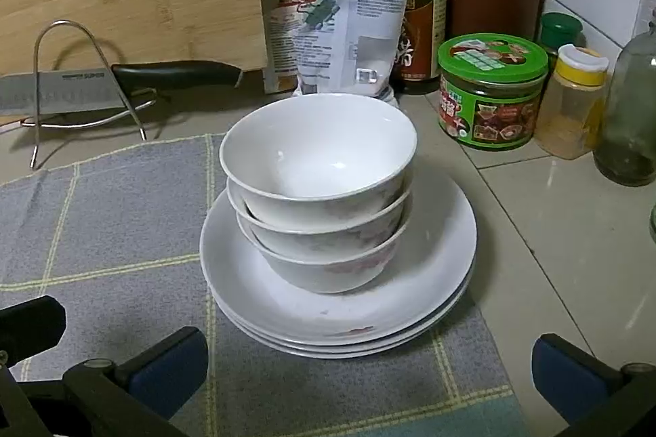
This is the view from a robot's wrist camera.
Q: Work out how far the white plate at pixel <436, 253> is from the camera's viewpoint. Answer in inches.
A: 13.0 in
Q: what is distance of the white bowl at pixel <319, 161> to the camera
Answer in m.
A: 0.320 m
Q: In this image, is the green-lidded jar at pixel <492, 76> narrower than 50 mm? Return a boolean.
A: False
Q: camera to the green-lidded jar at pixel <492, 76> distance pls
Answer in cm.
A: 40.0 cm
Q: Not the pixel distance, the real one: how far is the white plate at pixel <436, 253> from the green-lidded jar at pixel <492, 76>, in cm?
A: 16.8 cm
